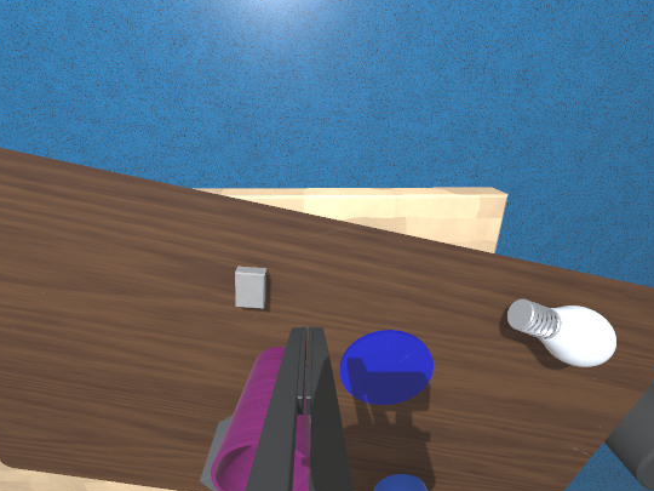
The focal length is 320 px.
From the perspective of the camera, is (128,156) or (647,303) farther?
(128,156)

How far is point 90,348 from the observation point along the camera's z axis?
0.951 ft

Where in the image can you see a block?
(251, 287)

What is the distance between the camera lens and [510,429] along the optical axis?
1.124 ft

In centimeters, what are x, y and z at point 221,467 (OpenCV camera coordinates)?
(-7.4, 15.4, 22.0)

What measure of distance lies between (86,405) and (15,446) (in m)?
0.114

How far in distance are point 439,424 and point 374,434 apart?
68 millimetres

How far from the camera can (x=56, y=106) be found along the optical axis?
2.873ft

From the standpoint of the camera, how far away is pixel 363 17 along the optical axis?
0.819 metres

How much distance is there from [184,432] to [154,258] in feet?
0.668

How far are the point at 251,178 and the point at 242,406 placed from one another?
82.4 centimetres

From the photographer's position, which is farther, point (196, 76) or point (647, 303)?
point (196, 76)

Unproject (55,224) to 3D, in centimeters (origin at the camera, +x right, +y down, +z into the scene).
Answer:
(-21.5, -1.7, 24.3)

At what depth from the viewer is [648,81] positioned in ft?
2.945

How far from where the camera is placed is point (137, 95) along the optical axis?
0.871 m

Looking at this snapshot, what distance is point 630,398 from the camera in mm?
328

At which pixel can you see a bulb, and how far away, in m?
(566, 331), 0.247 m

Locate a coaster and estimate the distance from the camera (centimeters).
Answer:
[386,367], 30.1 centimeters

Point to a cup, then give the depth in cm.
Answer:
[250, 432], 20.6 cm

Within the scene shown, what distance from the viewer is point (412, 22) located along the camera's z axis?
82.6 centimetres
